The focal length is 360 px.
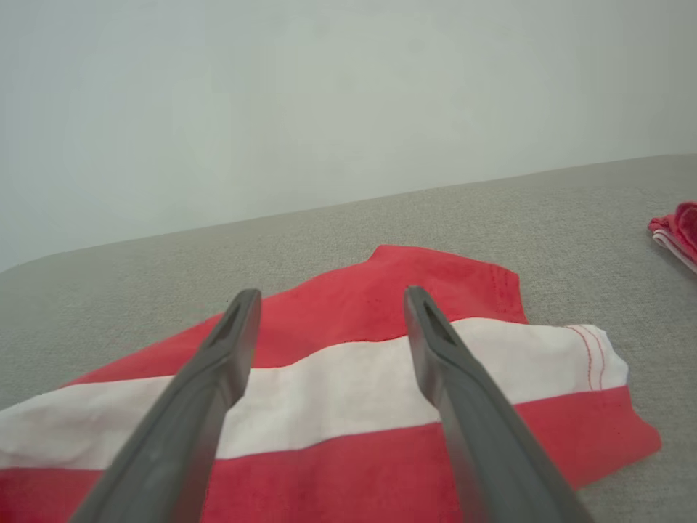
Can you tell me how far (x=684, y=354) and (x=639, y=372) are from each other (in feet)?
0.085

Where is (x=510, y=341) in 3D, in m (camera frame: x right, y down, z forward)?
(0.072, 0.035, 0.155)

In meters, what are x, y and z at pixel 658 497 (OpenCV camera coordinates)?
(0.119, 0.090, 0.124)

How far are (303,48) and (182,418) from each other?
1.840ft

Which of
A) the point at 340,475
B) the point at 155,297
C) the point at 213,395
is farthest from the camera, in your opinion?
the point at 155,297

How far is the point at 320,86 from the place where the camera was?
539 mm

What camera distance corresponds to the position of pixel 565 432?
0.444 feet

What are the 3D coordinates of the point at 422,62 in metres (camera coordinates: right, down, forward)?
(0.102, -0.277, 0.511)

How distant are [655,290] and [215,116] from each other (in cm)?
59.2

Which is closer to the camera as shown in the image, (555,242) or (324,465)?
(324,465)

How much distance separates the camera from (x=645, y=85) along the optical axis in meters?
0.491

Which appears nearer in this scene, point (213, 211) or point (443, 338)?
point (443, 338)

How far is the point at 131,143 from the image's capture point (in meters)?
0.608

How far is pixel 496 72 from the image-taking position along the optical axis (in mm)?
506

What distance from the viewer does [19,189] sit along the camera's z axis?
2.204 feet

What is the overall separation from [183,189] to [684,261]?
0.670 m

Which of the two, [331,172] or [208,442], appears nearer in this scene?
[208,442]

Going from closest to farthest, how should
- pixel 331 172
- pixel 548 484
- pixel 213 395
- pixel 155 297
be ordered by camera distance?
pixel 548 484, pixel 213 395, pixel 155 297, pixel 331 172

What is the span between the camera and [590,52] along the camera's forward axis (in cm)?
48.2

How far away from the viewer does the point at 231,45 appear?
525mm

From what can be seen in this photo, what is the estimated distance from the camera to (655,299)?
199 millimetres

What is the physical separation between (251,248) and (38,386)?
7.98 inches

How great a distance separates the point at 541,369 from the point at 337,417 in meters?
0.090
